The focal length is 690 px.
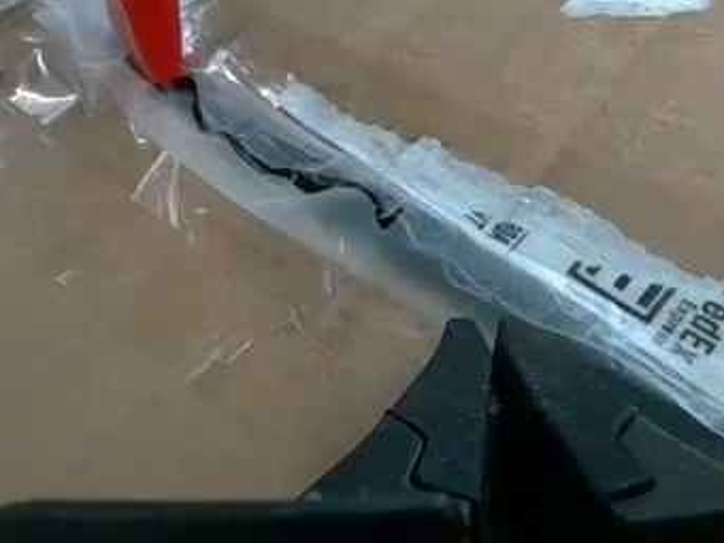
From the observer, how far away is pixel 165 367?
0.13 meters

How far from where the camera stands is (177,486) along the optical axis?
11.9 centimetres

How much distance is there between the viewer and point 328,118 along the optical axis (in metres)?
0.15

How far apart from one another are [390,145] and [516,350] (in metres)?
0.06

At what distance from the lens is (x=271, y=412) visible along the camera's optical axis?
12.1cm

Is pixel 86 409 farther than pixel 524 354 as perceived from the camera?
Yes

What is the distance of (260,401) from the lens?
0.12 metres

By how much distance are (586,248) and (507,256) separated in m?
0.01

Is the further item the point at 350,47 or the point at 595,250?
the point at 350,47

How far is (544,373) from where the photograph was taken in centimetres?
8.4

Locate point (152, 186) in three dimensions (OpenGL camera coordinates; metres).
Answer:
(-0.045, 0.019, -0.155)

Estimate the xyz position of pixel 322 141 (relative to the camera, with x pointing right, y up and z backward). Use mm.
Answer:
(-8, 28, -148)

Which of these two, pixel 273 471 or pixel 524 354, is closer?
pixel 524 354

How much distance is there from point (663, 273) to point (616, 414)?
47 mm

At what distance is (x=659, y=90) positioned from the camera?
0.13m

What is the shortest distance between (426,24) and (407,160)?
0.04 m

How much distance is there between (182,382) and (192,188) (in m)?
0.04

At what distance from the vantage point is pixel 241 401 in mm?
124

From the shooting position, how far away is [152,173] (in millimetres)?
157

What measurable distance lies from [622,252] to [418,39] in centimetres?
7.2

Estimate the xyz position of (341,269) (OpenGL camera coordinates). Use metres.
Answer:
(-0.003, 0.001, -0.134)

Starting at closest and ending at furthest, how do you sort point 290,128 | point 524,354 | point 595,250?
point 524,354 → point 595,250 → point 290,128

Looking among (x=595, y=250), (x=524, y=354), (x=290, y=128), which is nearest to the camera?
(x=524, y=354)
